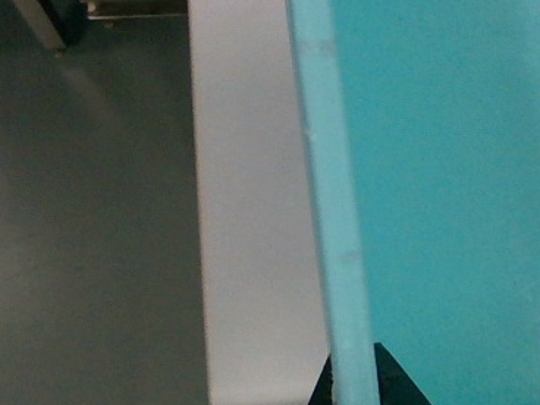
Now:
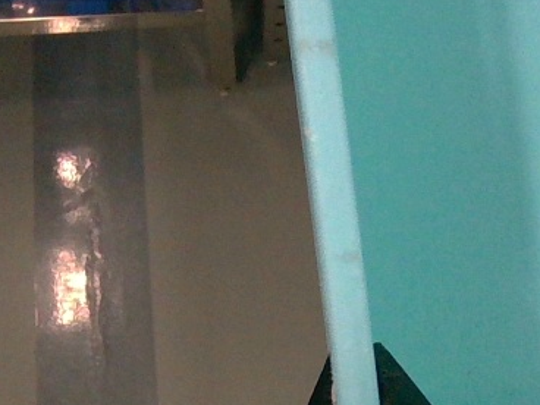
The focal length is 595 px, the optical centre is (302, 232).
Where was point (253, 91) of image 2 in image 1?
[89, 54]
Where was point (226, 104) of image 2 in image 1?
[55, 71]
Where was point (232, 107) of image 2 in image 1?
[60, 74]
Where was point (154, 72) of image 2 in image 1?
out of view
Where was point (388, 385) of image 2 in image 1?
on the gripper
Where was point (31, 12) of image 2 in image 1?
out of view
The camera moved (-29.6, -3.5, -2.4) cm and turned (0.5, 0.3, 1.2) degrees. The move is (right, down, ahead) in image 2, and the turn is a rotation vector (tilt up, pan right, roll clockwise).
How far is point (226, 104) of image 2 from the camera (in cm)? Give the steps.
Same point in image 1: (55, 71)
Lens distortion: small
With the camera's turn undone = (55, 71) rotated by (-0.5, -0.3, -1.2) degrees = (49, 81)
Parallax in x = 49 - 226 = -177 px
Pixels from centre = 49 - 302 = -253 px
Depth = (focal length · move right - pixels from centre · move ahead) / parallax = (595 · (-29.6) - (-253) · (-2.4)) / (-177) = (-17612 - 607.2) / (-177) = -18219.2 / (-177) = 102.9 cm
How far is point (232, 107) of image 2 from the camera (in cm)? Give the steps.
Same point in image 1: (60, 74)
Lens distortion: small
With the camera's turn undone = (60, 74) rotated by (-0.5, -0.3, -1.2) degrees = (54, 84)
Parallax in x = 54 - 232 = -178 px
Pixels from centre = 54 - 302 = -248 px
Depth = (focal length · move right - pixels from centre · move ahead) / parallax = (595 · (-29.6) - (-248) · (-2.4)) / (-178) = (-17612 - 595.2) / (-178) = -18207.2 / (-178) = 102.3 cm
